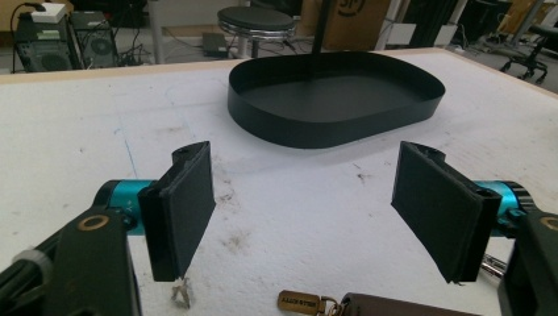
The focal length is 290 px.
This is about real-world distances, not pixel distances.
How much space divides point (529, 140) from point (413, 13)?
7.538ft

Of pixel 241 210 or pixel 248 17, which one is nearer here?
pixel 241 210

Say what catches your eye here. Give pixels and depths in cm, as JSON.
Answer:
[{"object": "brass tag", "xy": [299, 302], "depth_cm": 15.3}]

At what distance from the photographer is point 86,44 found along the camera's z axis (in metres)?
1.286

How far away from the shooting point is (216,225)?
0.190 m

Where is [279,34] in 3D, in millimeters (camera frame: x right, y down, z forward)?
(2, -474, 1096)

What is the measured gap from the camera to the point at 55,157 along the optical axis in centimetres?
21.9

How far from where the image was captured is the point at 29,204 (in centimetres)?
18.3

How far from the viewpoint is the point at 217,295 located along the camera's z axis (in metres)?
0.155

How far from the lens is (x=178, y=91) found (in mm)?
325

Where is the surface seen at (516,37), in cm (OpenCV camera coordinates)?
(276.5, -140.6, 330.4)

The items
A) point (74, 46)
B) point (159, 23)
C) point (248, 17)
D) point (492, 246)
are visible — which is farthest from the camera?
point (159, 23)

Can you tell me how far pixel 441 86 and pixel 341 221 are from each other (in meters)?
0.278

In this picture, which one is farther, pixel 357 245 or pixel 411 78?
pixel 411 78

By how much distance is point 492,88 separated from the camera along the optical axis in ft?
1.596

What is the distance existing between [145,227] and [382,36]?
7.809 feet

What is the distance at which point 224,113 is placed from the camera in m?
0.301

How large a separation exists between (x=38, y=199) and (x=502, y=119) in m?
0.518
